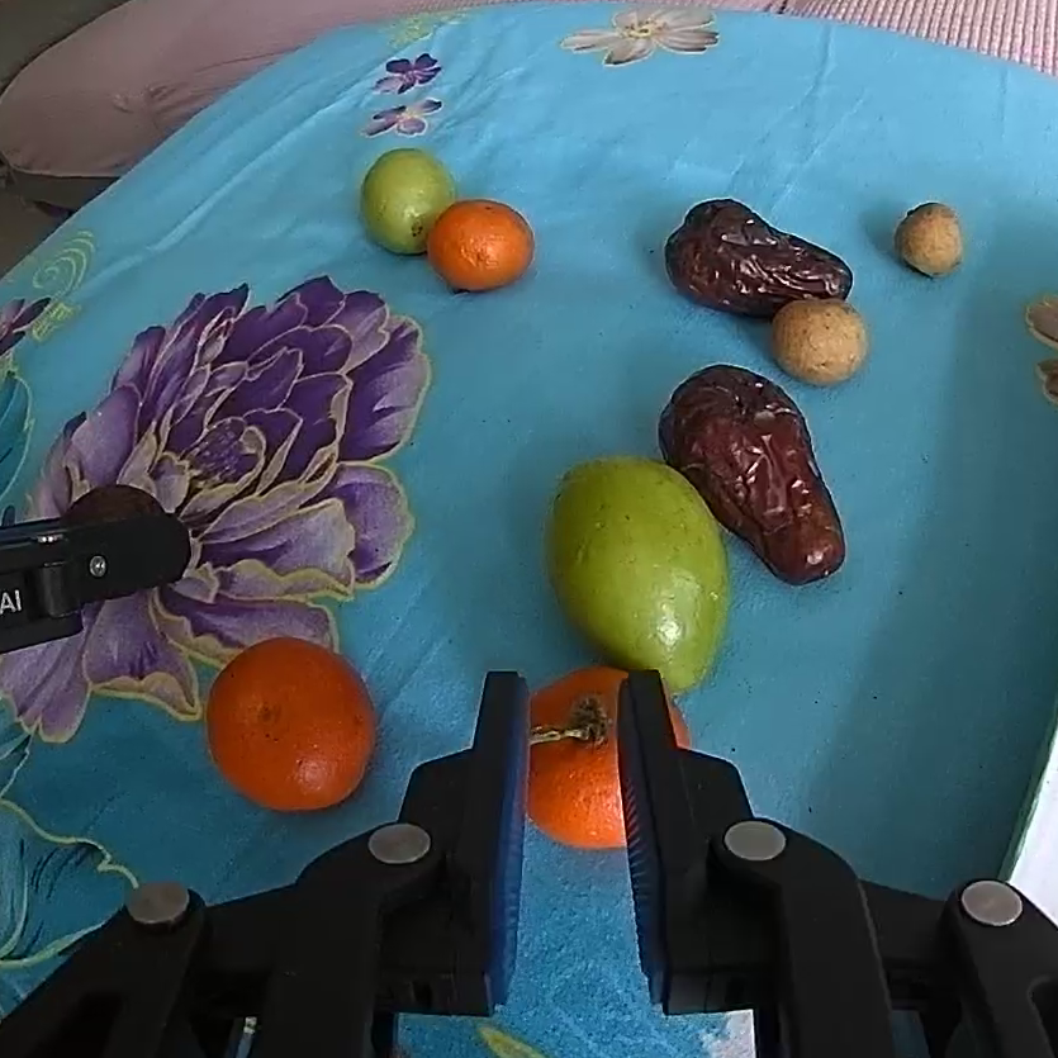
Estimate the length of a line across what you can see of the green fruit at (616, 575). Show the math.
True size ≈ 3.7 cm
Edge pixels: (549, 575), (730, 575)
Size in pixels = 730 - 549 = 181 px
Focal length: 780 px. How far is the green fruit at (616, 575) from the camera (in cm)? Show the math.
Distance from the camera = focal length * true size / size in pixels = 780 * 3.7 / 181 = 15.9 cm
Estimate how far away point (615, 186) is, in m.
0.281
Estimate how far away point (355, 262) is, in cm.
28.4
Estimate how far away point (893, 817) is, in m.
0.133
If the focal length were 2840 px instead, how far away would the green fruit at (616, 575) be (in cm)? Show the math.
Distance from the camera = focal length * true size / size in pixels = 2840 * 3.7 / 181 = 58.1 cm
